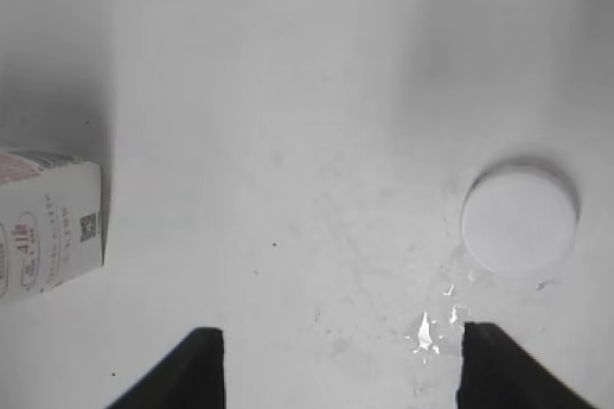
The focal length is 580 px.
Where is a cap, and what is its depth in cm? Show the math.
Position in the image: (518, 218)
Endpoints: (517, 278), (522, 156)
Span in pixels = √((522 - 517)² + (278 - 156)²) = 122 px
Real span ≈ 4.4 cm
Distance = focal length · real span / span in pixels = 580 · 4.4 / 122 = 20.9 cm
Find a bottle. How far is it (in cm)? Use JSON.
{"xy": [26, 228], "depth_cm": 22.0}
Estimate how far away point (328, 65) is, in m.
0.217
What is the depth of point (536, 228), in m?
0.208
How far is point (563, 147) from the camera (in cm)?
20.1
